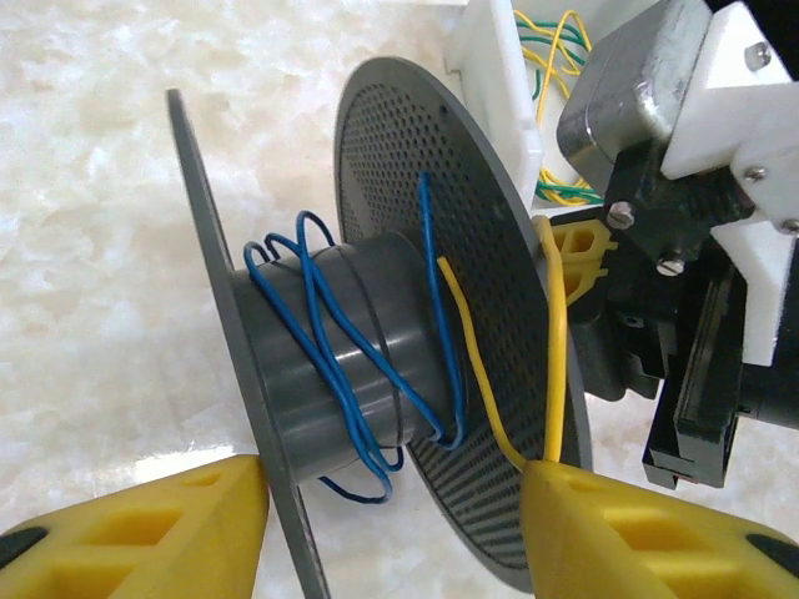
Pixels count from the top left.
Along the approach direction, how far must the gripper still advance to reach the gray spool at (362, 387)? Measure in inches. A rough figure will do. 2 inches
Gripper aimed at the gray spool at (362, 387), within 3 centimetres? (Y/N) Y
